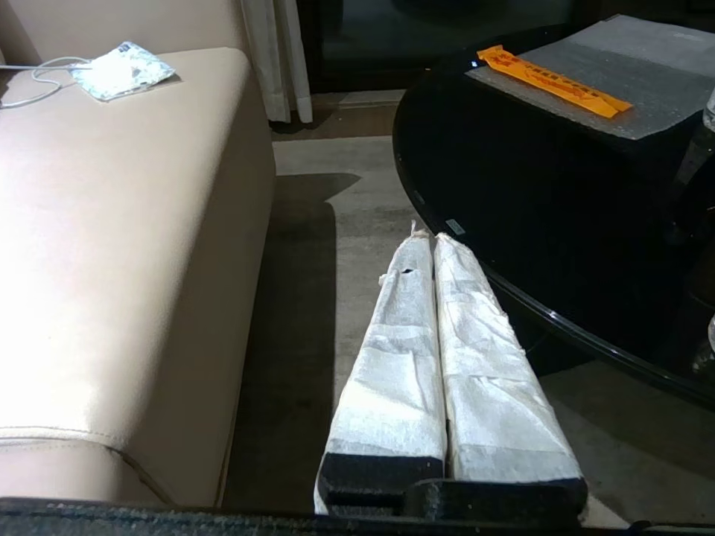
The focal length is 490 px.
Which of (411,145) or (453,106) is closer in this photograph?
(411,145)

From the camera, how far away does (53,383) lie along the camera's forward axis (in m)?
0.40

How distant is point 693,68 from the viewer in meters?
0.76

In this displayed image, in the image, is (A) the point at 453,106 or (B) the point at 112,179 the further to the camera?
(A) the point at 453,106

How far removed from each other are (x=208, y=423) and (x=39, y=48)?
0.79 meters

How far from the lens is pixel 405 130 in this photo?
0.66 m

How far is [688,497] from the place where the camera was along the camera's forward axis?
0.68 metres

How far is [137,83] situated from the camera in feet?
2.52

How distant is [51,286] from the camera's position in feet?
1.56

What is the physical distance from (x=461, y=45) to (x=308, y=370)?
1.31 meters

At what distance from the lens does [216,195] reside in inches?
24.78

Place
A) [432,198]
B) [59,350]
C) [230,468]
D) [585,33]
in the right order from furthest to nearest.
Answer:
[585,33], [230,468], [432,198], [59,350]

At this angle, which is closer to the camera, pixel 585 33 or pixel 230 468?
pixel 230 468

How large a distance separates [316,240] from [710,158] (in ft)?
2.66

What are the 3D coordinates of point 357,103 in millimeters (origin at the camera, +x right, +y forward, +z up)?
(2, 1712, 579)

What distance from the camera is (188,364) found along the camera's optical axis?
49.6 centimetres

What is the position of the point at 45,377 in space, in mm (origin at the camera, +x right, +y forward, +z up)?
(-254, 403, -90)

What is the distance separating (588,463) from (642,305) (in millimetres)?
441

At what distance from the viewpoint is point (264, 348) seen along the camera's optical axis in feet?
3.10

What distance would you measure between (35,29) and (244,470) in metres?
0.85

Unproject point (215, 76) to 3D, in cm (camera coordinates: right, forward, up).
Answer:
(-23.8, 82.5, 32.1)

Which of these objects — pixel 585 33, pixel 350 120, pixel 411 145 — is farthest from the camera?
pixel 350 120

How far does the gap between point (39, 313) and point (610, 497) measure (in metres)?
0.77
